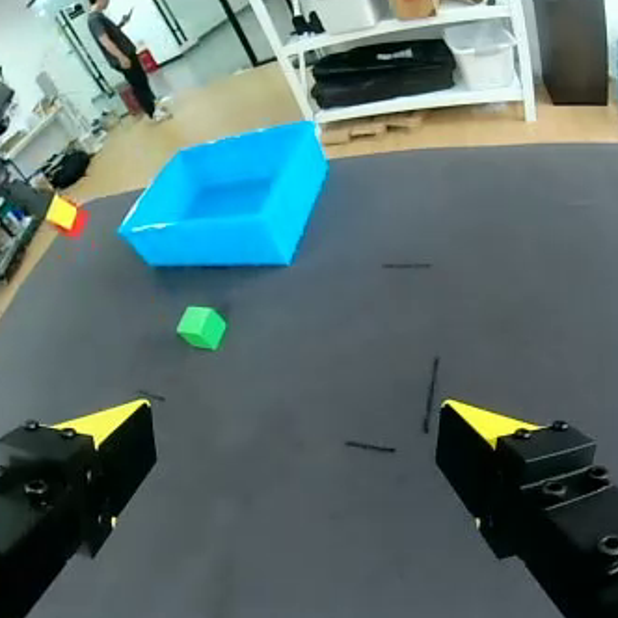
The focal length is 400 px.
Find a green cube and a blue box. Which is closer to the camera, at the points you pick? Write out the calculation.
Green cube: pixel (201, 326), depth ≈ 35.0 cm
Blue box: pixel (228, 198), depth ≈ 53.2 cm
Depths: 35.0 < 53.2
Answer: green cube
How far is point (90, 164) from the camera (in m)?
3.630
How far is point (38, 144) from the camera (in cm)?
369.9
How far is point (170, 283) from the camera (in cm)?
46.2
